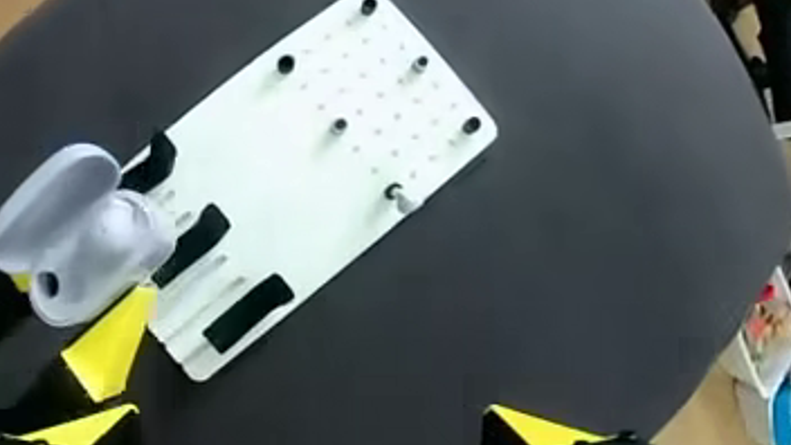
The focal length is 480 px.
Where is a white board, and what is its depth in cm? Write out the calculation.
Pixel: (306, 198)
Opposite edges: (220, 88), (352, 265)
Apparent span = √((352 - 220)² + (265 - 88)²) = 221 px
True span ≈ 15.9 cm
Depth = focal length × true span / apparent span = 480 × 15.9 / 221 = 34.5 cm
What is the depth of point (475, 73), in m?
0.344
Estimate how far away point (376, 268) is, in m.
0.342
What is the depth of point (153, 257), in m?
0.132
